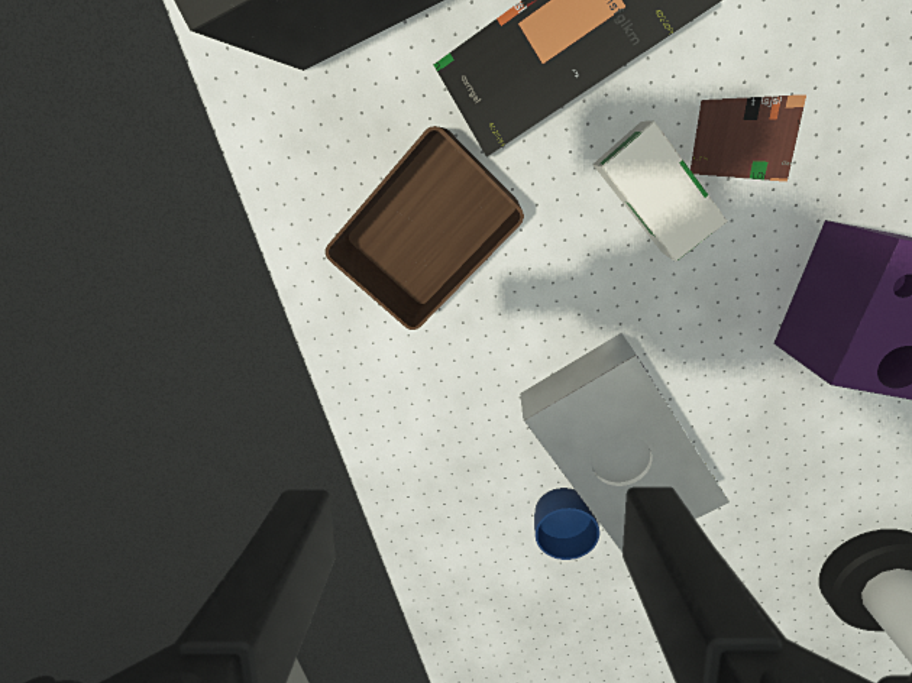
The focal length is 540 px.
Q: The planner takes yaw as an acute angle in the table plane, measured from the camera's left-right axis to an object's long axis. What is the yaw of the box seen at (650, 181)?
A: Roughly 47 degrees.
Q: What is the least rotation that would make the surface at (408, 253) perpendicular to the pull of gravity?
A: Roughly 0 degrees.
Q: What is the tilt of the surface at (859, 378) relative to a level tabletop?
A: Roughly 0 degrees.
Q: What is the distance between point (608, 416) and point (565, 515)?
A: Roughly 0.114 m.
